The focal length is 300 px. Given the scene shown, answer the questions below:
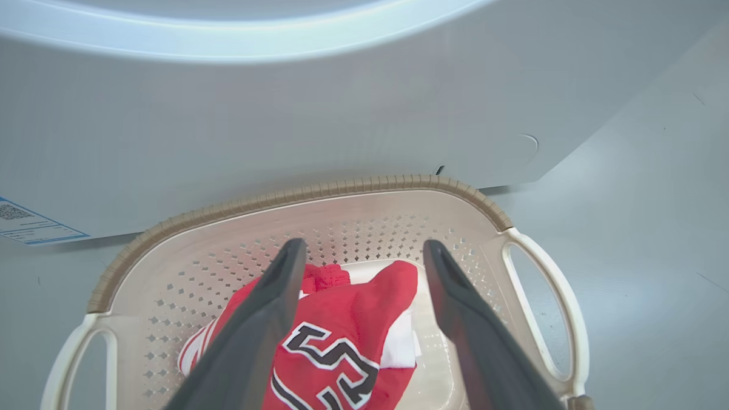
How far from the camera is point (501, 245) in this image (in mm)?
193

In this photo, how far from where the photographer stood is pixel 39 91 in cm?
13.7

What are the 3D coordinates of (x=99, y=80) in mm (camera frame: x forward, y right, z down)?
(140, -128, -60)

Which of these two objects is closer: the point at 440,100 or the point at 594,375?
the point at 440,100

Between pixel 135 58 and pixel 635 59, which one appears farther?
pixel 635 59

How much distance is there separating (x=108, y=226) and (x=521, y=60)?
359 mm

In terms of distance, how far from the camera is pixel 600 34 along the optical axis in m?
0.173

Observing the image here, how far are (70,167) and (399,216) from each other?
0.754 ft

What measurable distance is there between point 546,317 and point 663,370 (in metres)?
0.138

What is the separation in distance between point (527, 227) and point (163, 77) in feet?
1.261

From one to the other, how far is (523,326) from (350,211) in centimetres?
14.2

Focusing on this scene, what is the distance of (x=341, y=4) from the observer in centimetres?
14.6

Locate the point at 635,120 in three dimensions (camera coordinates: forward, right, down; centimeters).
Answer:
(47.8, 45.8, -14.3)

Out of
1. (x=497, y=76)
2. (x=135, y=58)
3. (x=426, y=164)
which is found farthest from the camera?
(x=426, y=164)

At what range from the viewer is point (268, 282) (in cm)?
8.5

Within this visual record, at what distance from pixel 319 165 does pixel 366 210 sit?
0.052 meters

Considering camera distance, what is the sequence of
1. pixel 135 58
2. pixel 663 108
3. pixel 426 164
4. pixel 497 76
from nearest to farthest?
pixel 135 58, pixel 497 76, pixel 426 164, pixel 663 108

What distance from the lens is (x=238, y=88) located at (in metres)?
0.161

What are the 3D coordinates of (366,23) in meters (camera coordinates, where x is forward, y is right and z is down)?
(0.150, 0.001, -0.093)

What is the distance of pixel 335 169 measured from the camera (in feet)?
0.839

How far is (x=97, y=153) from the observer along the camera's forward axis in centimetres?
18.4

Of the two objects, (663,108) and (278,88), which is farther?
(663,108)

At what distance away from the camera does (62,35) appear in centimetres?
12.7
